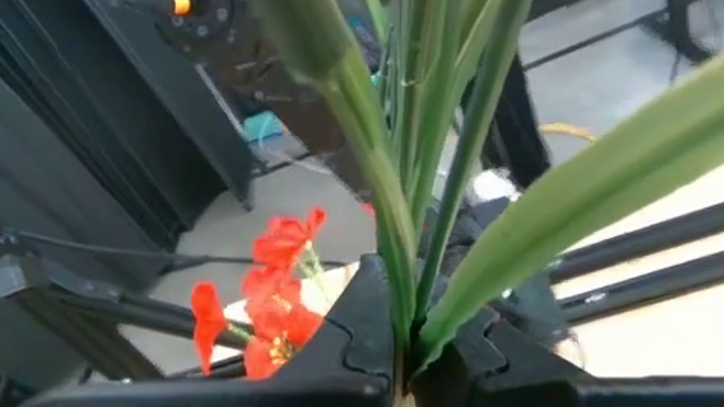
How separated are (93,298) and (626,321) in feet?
1.564

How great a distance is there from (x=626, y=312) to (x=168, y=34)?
433mm

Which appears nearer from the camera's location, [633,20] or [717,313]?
[717,313]

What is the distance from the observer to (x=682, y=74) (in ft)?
6.521

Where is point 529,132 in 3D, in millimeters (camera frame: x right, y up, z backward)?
(305, 130, -891)

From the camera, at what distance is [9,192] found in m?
2.019

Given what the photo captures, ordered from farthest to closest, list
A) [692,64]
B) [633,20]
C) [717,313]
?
[633,20] > [692,64] > [717,313]

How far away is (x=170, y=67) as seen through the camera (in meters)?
2.538

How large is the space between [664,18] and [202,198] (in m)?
2.674

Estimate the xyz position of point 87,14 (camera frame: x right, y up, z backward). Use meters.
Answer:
(-1.343, 0.925, -2.342)

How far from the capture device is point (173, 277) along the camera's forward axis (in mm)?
2568

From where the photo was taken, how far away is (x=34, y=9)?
2.165 meters

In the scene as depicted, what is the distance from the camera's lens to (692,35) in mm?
2212

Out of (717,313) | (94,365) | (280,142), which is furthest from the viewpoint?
(280,142)

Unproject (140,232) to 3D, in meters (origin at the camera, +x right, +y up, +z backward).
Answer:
(-1.159, -0.150, -2.547)

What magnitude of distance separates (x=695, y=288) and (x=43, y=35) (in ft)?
8.703

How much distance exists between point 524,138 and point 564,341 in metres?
0.530

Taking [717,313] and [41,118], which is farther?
[41,118]

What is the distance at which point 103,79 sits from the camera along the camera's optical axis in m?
2.429

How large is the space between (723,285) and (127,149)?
2653 mm

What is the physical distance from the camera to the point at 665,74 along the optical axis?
2.090m

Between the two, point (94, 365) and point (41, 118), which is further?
point (41, 118)

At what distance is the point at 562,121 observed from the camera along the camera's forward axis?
2.155 metres
